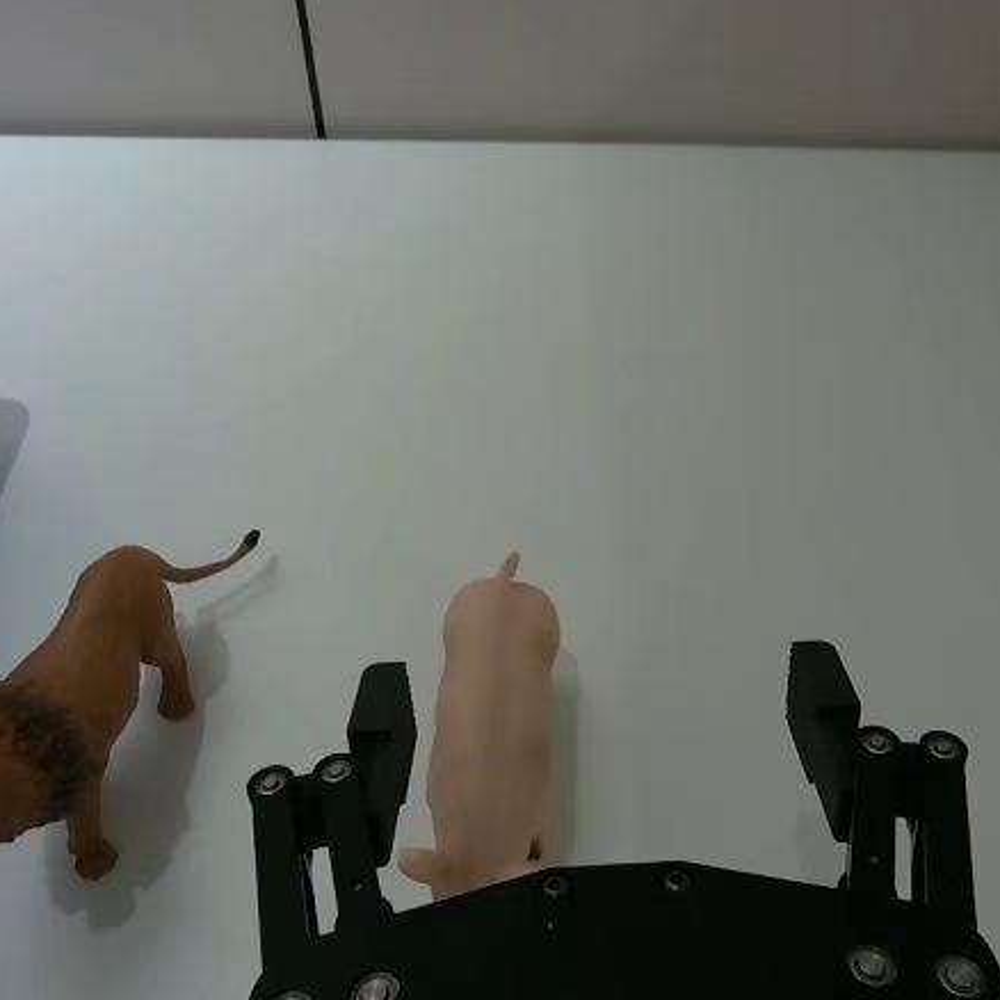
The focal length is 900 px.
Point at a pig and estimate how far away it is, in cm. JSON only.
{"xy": [489, 729], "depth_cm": 20.9}
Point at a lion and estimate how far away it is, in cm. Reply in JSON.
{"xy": [30, 738], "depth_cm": 18.4}
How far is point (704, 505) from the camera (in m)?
0.313
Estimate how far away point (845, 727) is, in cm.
15.5
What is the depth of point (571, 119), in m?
0.483
